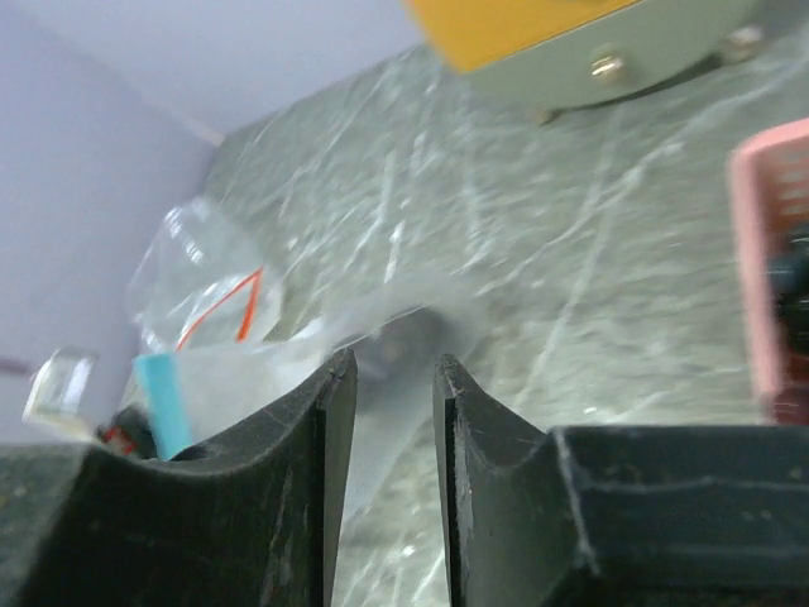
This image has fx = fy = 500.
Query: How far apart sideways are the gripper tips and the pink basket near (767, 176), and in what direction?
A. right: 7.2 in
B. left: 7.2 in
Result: A
